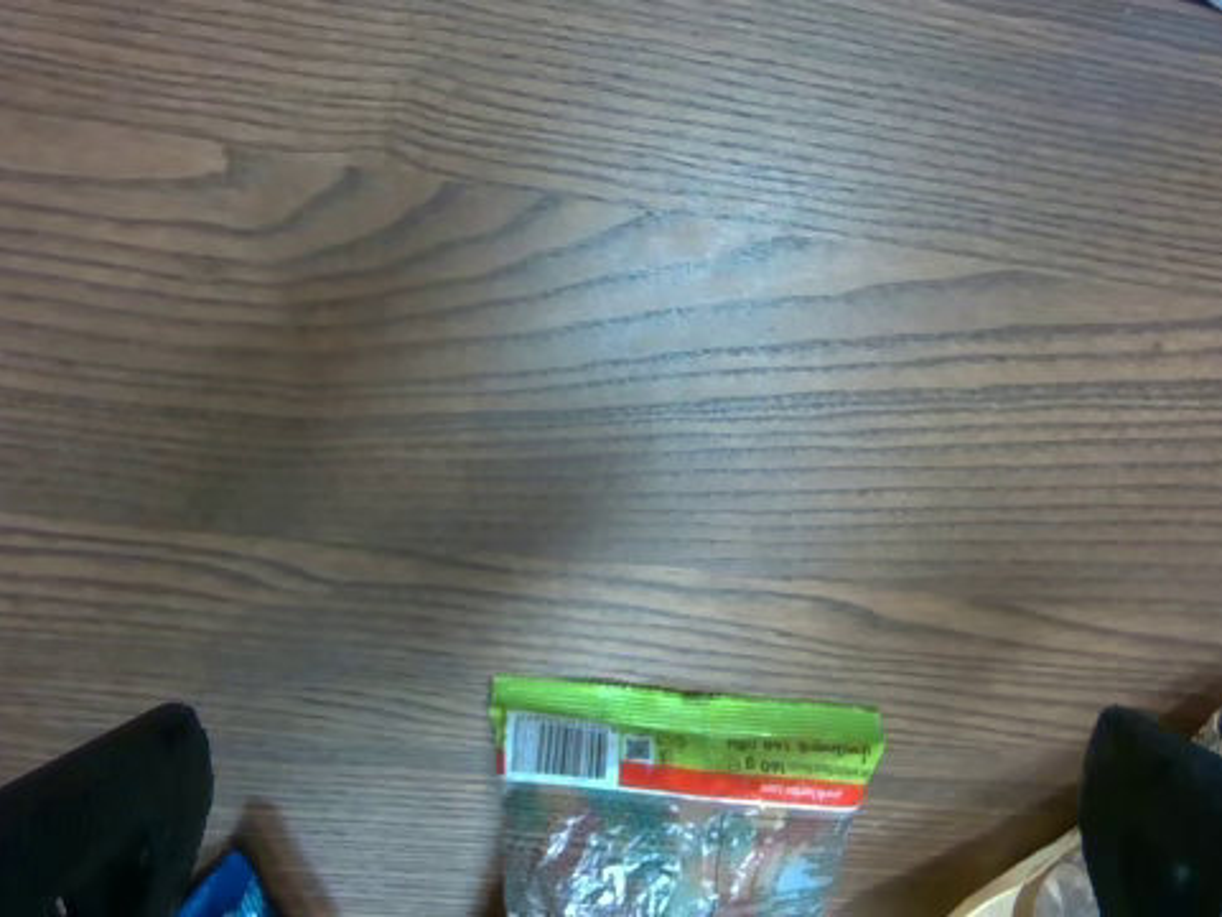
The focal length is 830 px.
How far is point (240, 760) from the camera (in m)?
0.283
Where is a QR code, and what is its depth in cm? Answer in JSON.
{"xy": [637, 742], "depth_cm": 28.1}
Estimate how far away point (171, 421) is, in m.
0.262
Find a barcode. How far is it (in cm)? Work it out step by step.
Pixel: (558, 750)
Edges: (507, 746), (614, 750)
Size in the image = sqrt((614 - 507)**2 + (750 - 746)**2) = 107 px
Actual size ~ 3.6 cm
Distance from the camera = focal length * actual size / size in the image = 830 * 3.6 / 107 = 27.9 cm
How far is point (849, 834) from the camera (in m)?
0.319
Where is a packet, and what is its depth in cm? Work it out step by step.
Pixel: (683, 793)
Edges: (505, 796), (861, 796)
Size in the image = 861 - 505 = 356 px
Actual size ~ 12.5 cm
Distance from the camera = focal length * actual size / size in the image = 830 * 12.5 / 356 = 29.1 cm
